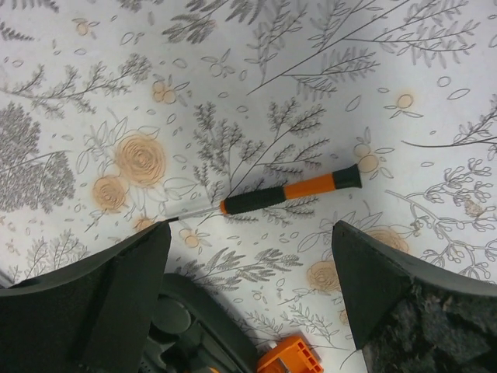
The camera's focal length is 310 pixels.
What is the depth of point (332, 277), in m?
0.223
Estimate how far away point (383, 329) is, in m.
0.090
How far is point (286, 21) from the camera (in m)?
0.176
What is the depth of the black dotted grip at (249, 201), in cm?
20.8
